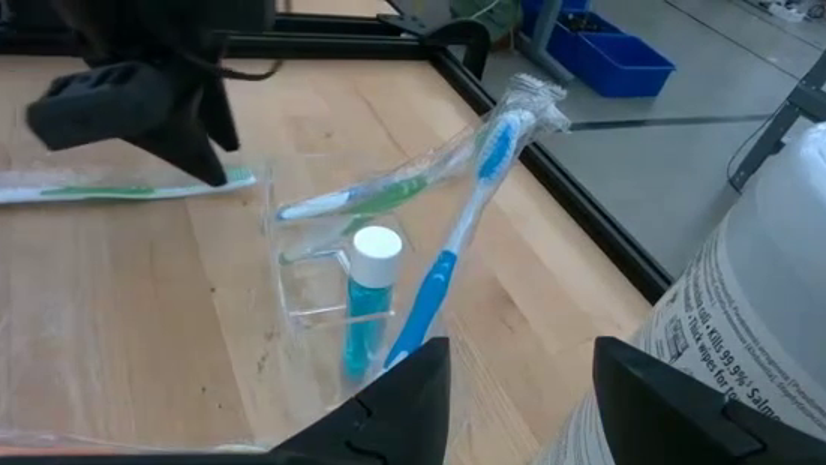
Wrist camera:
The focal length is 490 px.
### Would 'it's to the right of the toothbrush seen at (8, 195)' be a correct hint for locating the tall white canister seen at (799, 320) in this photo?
yes

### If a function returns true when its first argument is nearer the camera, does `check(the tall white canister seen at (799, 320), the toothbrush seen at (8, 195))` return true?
yes

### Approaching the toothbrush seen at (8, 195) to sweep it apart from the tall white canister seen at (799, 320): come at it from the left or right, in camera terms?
right

